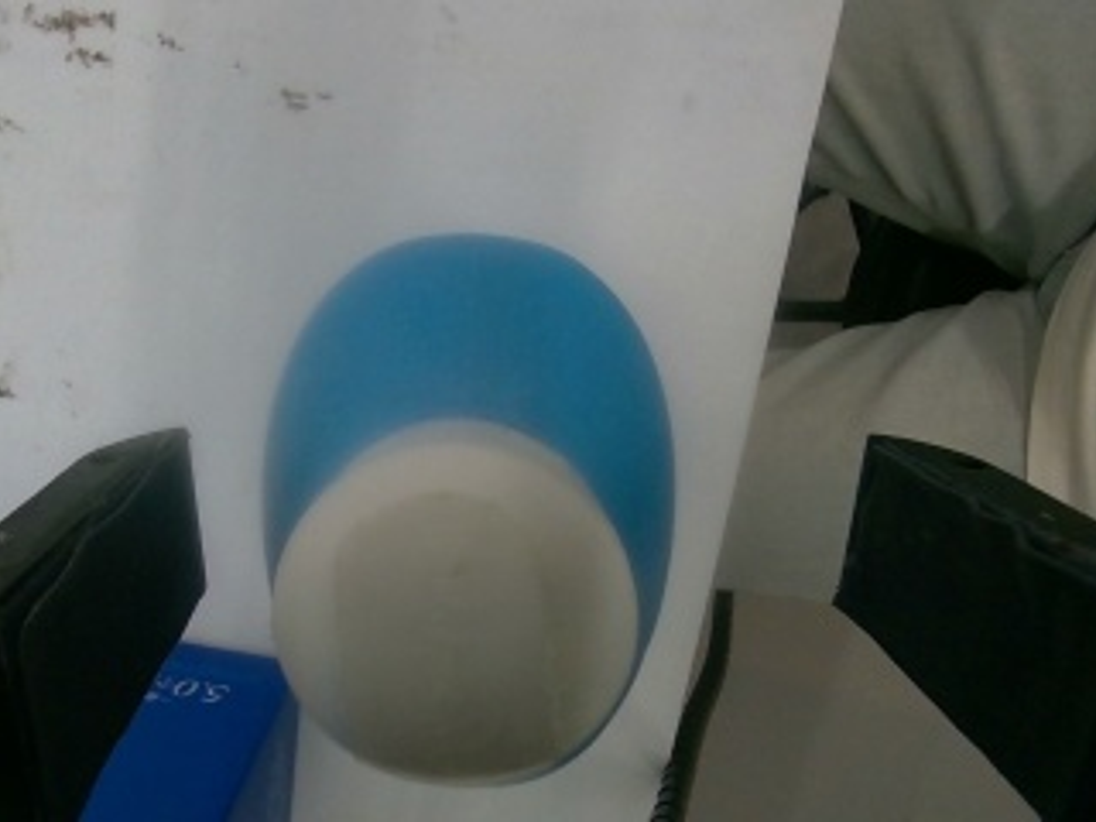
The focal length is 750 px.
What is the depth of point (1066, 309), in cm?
34.8
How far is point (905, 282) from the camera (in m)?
0.47
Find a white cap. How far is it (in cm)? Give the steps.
Position in the image: (457, 590)
Edge pixels: (332, 482), (588, 739)
Apparent span = √((588 − 332)² + (739 − 482)²) = 363 px
Real span ≈ 3.2 cm
Distance from the camera = focal length × real span ÷ apparent span = 750 × 3.2 ÷ 363 = 6.6 cm
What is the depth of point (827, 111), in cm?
37.5
